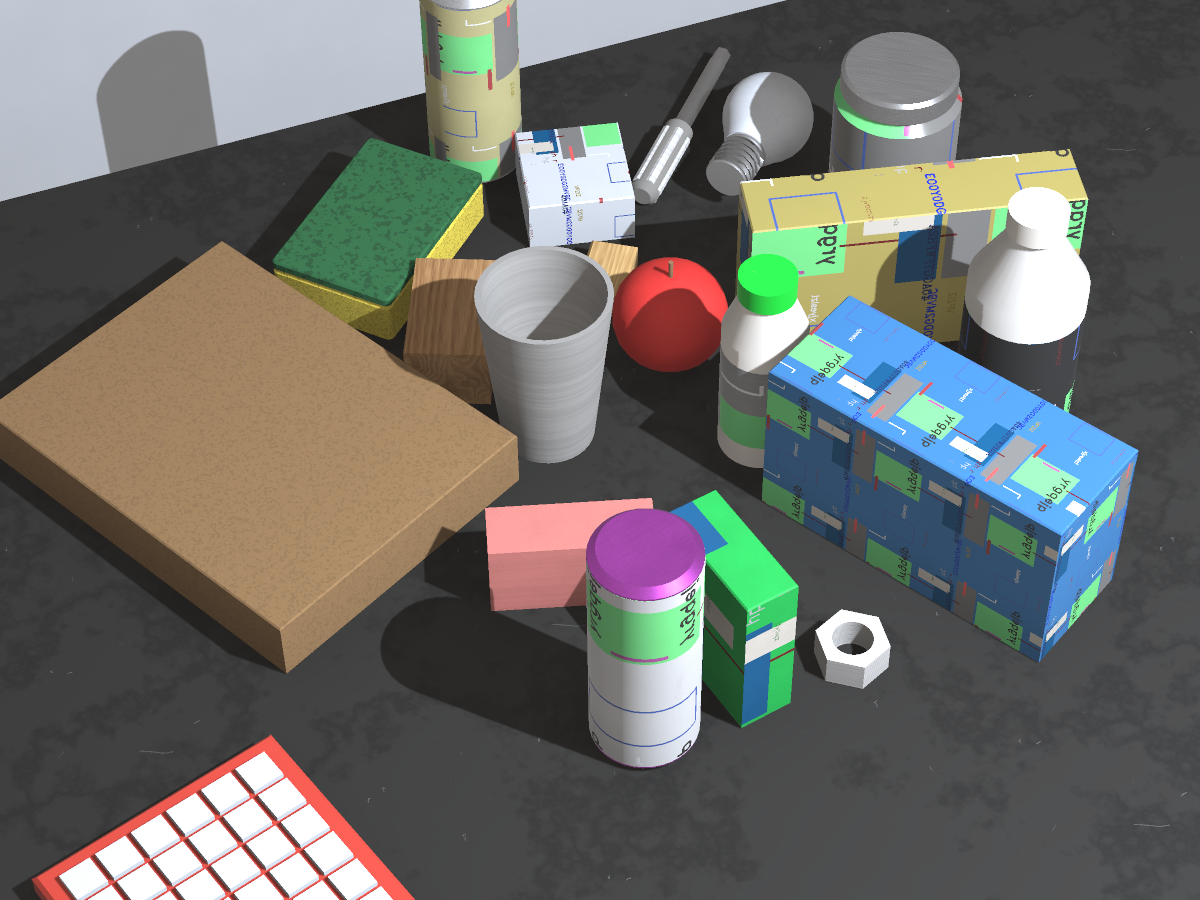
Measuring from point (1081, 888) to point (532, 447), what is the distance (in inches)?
14.37

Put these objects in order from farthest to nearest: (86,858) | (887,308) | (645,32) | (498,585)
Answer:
(645,32), (887,308), (498,585), (86,858)

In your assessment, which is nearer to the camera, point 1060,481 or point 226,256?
point 1060,481

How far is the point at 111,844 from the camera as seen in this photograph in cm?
127.5

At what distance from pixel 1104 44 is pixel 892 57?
0.243 meters

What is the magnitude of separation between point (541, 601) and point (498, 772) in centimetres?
10.1

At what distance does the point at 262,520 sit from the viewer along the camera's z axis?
54.38 inches

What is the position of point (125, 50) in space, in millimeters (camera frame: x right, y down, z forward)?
(-314, -264, 1849)

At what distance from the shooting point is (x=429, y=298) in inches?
58.32

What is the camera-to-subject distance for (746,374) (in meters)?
1.400

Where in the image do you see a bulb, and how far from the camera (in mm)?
[759, 128], 1565 mm

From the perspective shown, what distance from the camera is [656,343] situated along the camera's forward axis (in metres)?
1.459

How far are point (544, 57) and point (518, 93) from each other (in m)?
0.431

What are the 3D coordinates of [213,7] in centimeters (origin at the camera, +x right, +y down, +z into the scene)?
(-25.6, -29.3, 185.1)

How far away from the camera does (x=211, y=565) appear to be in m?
1.362

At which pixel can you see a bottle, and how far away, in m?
(755, 351), 1.387 m

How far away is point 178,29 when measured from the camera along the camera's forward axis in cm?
185.3

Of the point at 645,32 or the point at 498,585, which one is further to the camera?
the point at 645,32

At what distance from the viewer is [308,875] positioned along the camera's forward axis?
1.263 m
